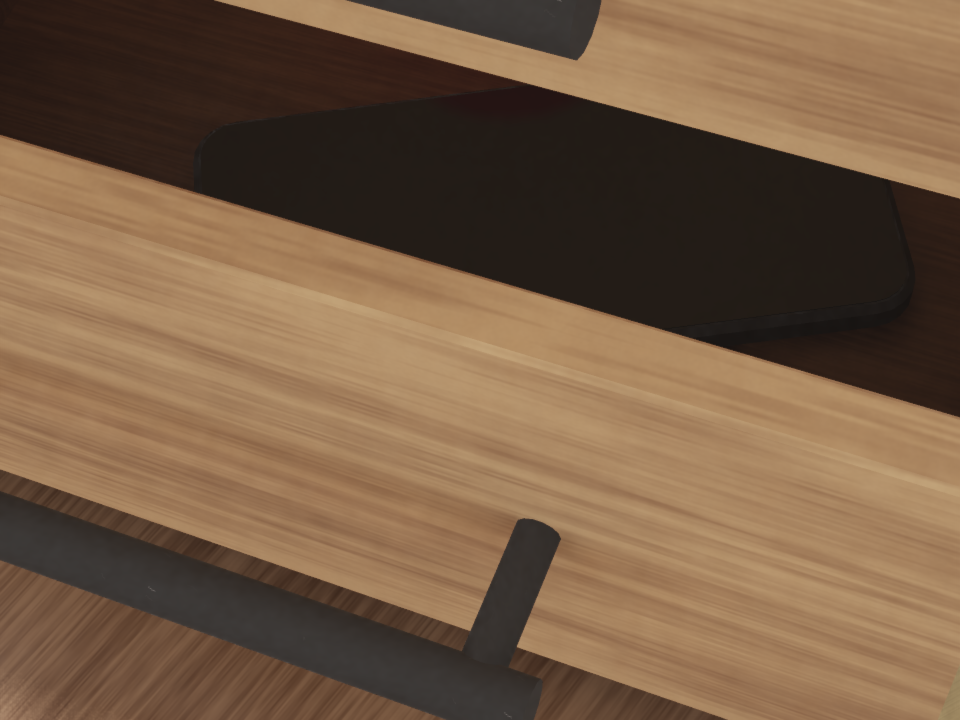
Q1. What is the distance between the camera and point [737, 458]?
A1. 267 mm.

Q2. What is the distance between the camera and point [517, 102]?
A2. 418 mm.

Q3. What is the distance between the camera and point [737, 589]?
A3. 302 mm.

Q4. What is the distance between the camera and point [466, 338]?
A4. 270 mm.

